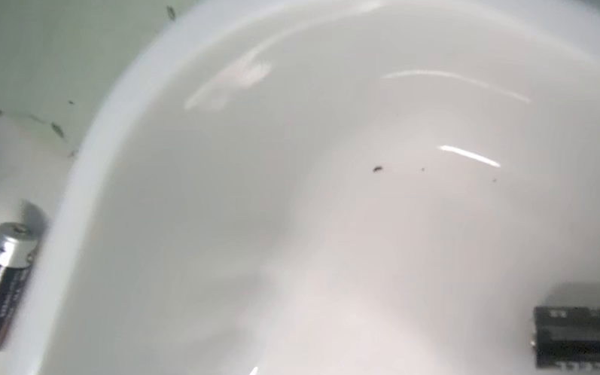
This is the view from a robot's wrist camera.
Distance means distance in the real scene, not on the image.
The Euclidean distance from pixel (65, 125) to pixel (57, 17) measures 29 millimeters.
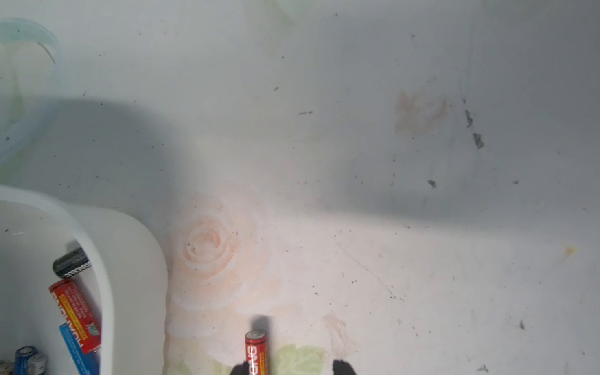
The Euclidean distance from pixel (528, 259) to pixel (470, 162) measures 61 millimeters.
